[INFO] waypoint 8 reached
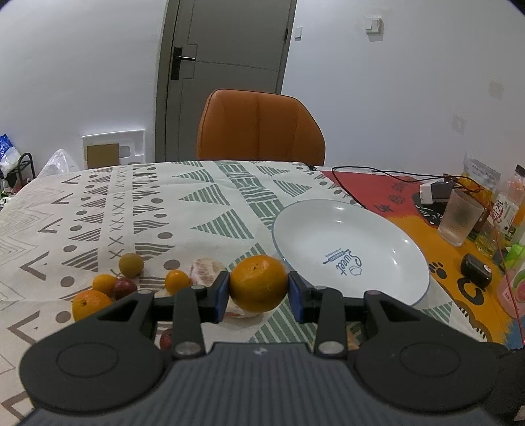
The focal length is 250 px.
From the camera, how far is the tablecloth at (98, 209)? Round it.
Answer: approximately 31 cm
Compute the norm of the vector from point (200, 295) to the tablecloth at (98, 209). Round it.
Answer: approximately 31 cm
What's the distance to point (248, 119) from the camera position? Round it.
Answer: approximately 77 cm
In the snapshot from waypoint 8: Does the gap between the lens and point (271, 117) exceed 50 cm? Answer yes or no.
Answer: yes
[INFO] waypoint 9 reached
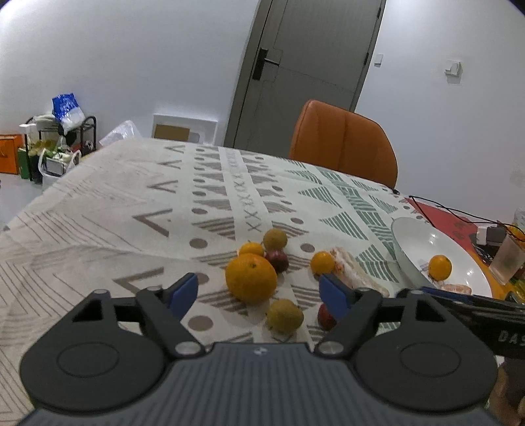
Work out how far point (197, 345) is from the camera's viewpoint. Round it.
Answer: approximately 6 cm
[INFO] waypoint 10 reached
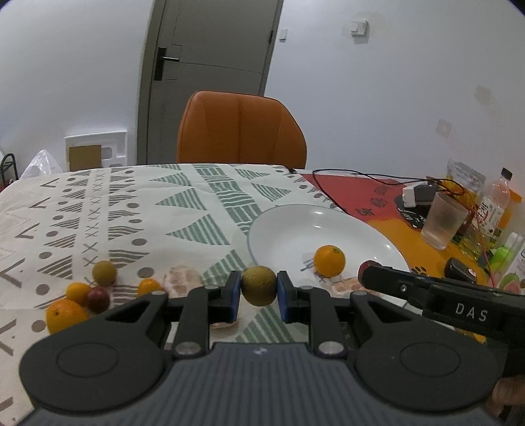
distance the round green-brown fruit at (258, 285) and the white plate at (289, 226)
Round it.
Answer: approximately 20 cm
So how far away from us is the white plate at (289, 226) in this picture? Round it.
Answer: approximately 33 cm
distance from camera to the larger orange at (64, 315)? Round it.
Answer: approximately 13 cm
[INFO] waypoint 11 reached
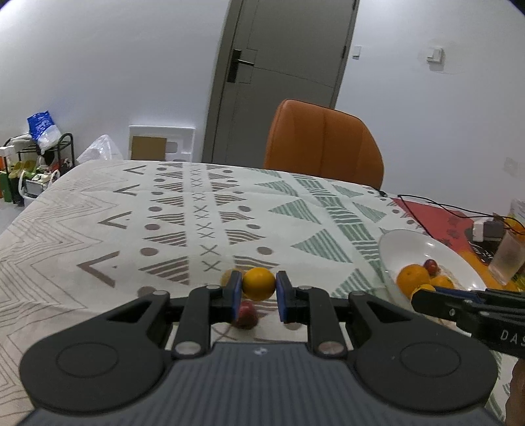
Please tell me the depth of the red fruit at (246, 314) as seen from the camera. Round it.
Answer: approximately 18 cm
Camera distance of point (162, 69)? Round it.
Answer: approximately 126 cm
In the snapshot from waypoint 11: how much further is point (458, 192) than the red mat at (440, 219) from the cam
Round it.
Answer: approximately 20 cm
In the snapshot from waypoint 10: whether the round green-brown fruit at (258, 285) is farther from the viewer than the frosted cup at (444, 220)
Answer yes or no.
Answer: no
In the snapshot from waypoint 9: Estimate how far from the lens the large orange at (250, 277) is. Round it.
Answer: approximately 18 cm
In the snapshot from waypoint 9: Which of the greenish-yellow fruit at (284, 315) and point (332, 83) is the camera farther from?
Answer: point (332, 83)
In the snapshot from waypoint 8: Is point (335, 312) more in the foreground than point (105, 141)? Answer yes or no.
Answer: yes
